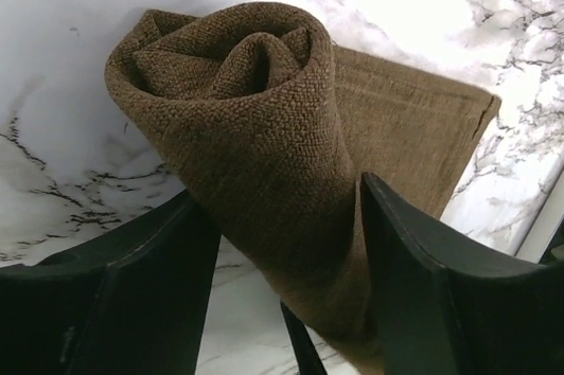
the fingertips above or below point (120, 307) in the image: above
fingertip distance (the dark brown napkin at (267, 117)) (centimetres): 5.6
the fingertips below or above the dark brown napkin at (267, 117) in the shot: below
